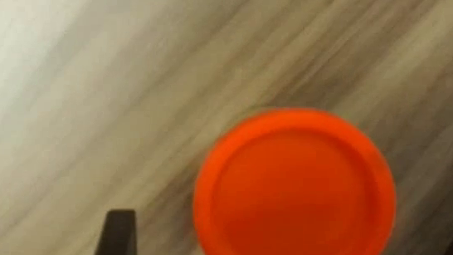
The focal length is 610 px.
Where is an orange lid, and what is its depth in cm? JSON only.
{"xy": [267, 177], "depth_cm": 15.6}
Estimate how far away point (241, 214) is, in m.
0.158
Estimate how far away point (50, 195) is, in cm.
21.1
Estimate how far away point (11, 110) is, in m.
0.204
